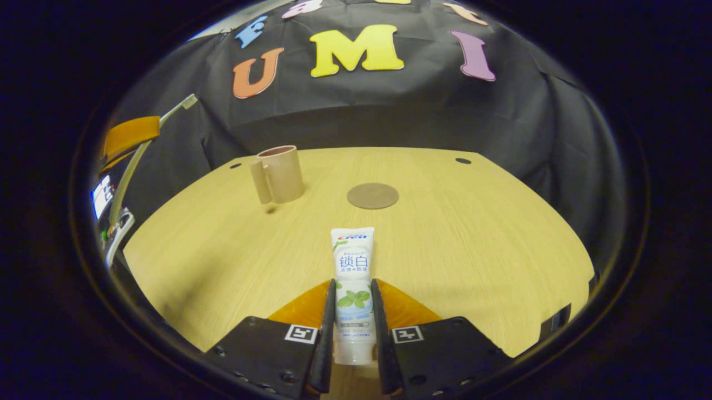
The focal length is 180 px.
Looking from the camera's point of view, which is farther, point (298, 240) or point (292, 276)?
point (298, 240)

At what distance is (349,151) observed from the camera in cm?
58.3

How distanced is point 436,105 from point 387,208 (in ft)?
1.61

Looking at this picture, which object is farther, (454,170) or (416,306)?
(454,170)

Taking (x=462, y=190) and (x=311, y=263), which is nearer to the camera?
(x=311, y=263)

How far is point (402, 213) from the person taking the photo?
0.861 feet

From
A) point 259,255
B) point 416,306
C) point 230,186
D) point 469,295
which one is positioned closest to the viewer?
point 416,306

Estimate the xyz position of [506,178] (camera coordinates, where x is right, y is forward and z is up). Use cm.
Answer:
(41.9, 36.3, 8.4)

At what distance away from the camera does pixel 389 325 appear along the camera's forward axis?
76mm

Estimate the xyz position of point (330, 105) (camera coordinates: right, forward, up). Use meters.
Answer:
(-0.096, 0.535, 0.399)

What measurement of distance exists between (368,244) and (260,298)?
0.13 metres

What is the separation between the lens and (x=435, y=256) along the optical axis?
183 mm

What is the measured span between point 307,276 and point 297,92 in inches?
26.92

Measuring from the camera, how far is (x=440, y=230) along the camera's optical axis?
8.67 inches

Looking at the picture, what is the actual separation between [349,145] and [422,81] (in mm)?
386

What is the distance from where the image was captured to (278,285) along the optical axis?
0.517ft

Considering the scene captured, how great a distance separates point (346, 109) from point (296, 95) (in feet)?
0.69

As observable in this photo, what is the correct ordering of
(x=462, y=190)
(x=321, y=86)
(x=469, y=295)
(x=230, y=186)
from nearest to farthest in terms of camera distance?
1. (x=469, y=295)
2. (x=462, y=190)
3. (x=230, y=186)
4. (x=321, y=86)

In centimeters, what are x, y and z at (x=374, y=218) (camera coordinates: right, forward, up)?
(2.5, 25.6, -2.2)

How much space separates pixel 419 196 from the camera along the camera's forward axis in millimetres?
301

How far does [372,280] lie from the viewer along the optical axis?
139 millimetres

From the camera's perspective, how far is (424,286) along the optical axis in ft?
0.49

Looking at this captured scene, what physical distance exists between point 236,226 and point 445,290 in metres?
0.31
